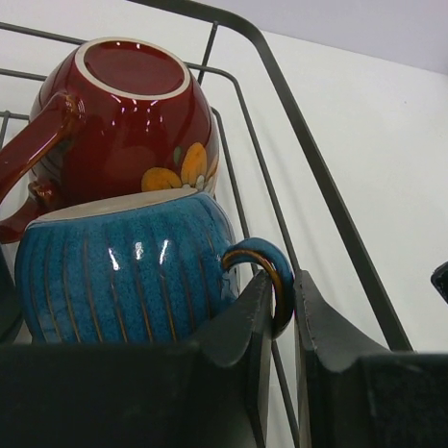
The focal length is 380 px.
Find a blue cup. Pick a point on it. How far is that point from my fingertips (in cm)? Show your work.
Where the fingertips would meet: pixel (282, 279), depth ~ 14.9 cm
Blue cup: pixel (135, 268), depth ~ 11.8 cm
Ahead = object depth - fingertip depth = 11.8 - 14.9 = -3.1 cm
Right of the fingertips ~ -4.6 cm
Down from the fingertips ~ -0.7 cm
Distance = sqrt(ahead**2 + right**2 + down**2) = sqrt((-3.1)**2 + (-4.6)**2 + (-0.7)**2) = 5.6 cm
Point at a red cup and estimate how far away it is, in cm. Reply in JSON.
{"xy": [122, 125], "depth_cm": 15.7}
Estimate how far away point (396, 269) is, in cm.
32.4
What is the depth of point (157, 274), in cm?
12.0
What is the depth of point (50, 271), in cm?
11.4
